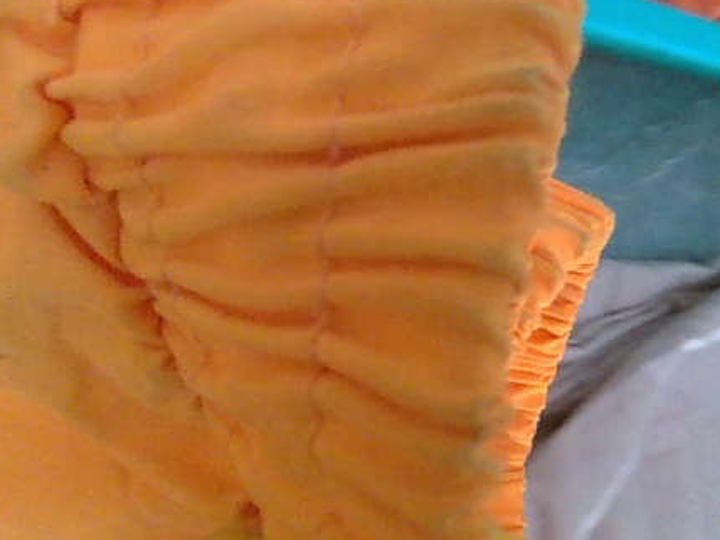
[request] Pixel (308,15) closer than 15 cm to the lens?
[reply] Yep.
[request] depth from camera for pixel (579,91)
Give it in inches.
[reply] 12.4 in.
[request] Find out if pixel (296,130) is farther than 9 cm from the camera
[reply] Nope.
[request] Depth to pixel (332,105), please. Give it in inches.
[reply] 2.4 in.
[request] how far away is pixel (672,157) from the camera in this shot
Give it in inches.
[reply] 13.7 in.
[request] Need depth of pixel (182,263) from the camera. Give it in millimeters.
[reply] 69 mm.
